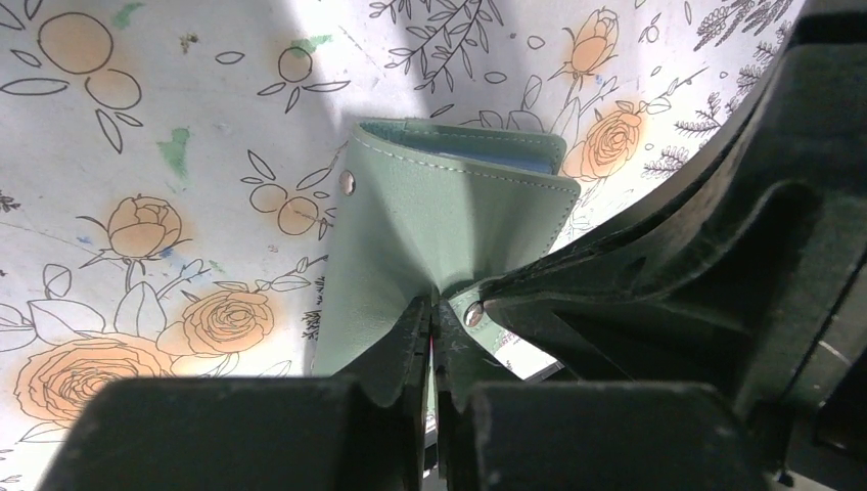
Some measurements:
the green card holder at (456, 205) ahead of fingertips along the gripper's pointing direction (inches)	0.5
